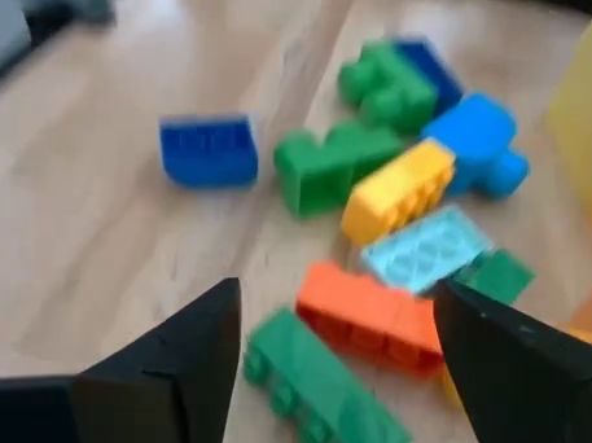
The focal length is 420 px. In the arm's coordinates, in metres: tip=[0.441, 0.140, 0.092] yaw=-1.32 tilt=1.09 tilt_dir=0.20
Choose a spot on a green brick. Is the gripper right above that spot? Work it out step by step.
Green brick: pixel (320, 380)
Spot straight below the gripper: (319, 370)
Gap right in the image: about 0.000 m
Gap up in the image: about -0.004 m
Image right, in the arm's axes = (cos(yaw), sin(yaw)) = (cos(-1.32), sin(-1.32)) = (0.248, -0.969)
Image up, in the arm's axes = (-sin(yaw), cos(yaw)) = (0.969, 0.248)
Move = gap right * image right + gap up * image up = 0.000 * (0.248, -0.969) + (-0.004) * (0.969, 0.248) = (-0.004, -0.001) m
Target = tip + move = (0.441, 0.140) + (-0.004, -0.001) = (0.437, 0.139) m
Distance to move = sqrt((-0.004)^2 + (-0.001)^2) = 0.004 m
Lined up (within 0.02 m)? 0.004 < 0.02, so yes
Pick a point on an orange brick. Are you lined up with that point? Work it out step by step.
Orange brick: pixel (364, 315)
Spot straight below the gripper: (319, 370)
Gap right in the image: about 0.017 m
Gap up in the image: about 0.021 m
Image right, in the arm's axes = (cos(yaw), sin(yaw)) = (cos(-1.32), sin(-1.32)) = (0.248, -0.969)
Image up, in the arm's axes = (-sin(yaw), cos(yaw)) = (0.969, 0.248)
Move = gap right * image right + gap up * image up = 0.017 * (0.248, -0.969) + 0.021 * (0.969, 0.248) = (0.025, -0.011) m
Target = tip + move = (0.441, 0.140) + (0.025, -0.011) = (0.466, 0.129) m
Distance to move = sqrt(0.025^2 + (-0.011)^2) = 0.027 m
Lined up (within 0.02 m)? 0.027 >= 0.02, so no
